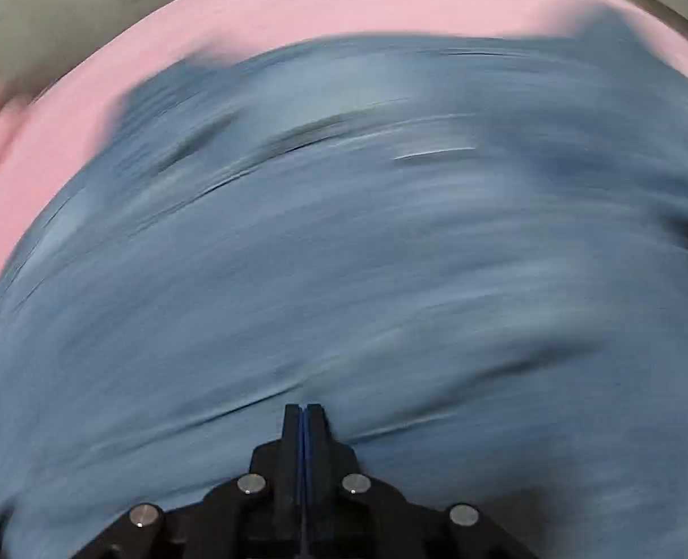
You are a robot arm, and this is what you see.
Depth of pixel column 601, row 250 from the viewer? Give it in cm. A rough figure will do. That's 12 centimeters.
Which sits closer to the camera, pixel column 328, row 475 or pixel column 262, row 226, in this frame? Pixel column 328, row 475 is nearer.
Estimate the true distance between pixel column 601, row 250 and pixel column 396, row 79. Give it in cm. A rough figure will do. Straight line: 16 centimeters.
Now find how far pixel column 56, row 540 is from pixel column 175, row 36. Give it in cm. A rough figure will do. Just about 69 centimeters.
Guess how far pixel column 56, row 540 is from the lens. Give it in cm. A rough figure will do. Roughly 10 centimeters from the viewpoint.
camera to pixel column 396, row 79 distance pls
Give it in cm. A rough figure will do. Close to 20 centimeters.
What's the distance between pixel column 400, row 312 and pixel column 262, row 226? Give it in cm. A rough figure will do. Roughly 8 centimeters.
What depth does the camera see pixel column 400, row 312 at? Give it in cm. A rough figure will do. Somewhere near 13 centimeters.
